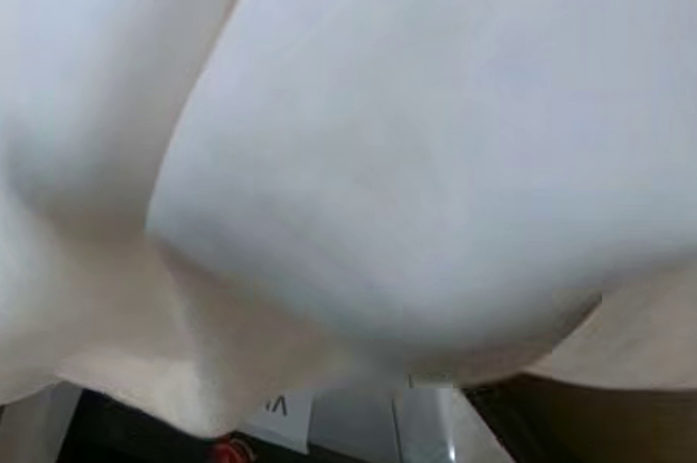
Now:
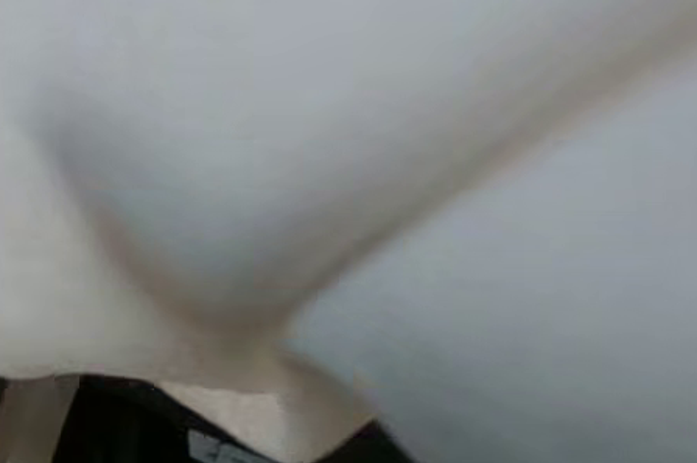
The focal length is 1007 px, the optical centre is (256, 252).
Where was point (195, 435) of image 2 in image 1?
out of view
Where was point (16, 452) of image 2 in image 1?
out of view
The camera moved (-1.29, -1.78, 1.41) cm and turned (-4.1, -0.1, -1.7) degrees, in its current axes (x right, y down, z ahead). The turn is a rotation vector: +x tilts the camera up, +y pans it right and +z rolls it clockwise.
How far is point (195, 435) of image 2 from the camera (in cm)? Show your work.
Match in image 1: out of view, so can't triangulate
Depth by eye ≈ 68.5 cm
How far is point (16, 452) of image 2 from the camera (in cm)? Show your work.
Match in image 1: out of view, so can't triangulate
Depth by eye ≈ 76.1 cm
